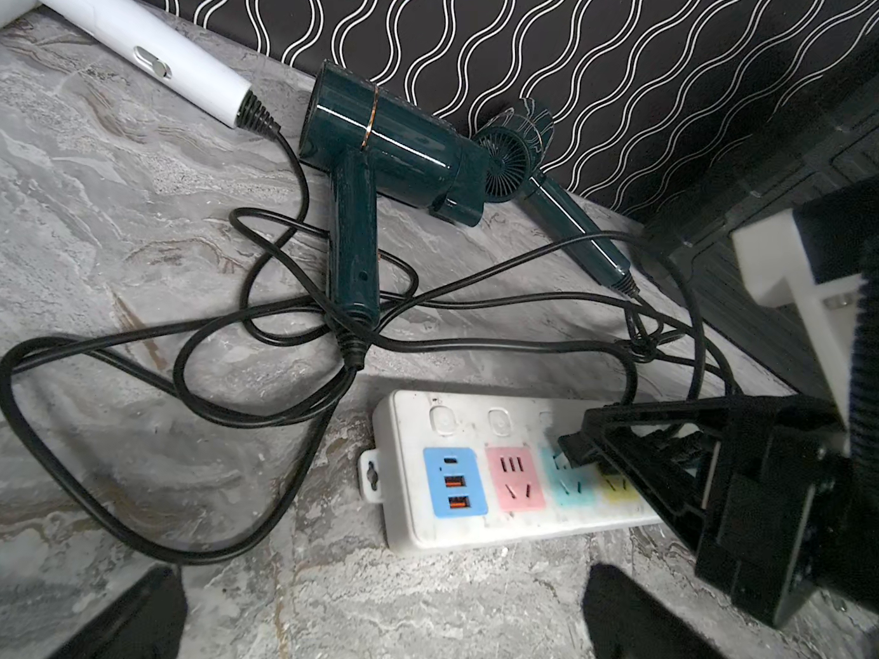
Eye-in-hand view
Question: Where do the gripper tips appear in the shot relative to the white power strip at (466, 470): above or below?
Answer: below

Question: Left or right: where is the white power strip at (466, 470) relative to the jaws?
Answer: right

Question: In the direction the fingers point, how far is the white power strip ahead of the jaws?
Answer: approximately 11.6 centimetres

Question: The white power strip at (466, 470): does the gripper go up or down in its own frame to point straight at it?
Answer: down

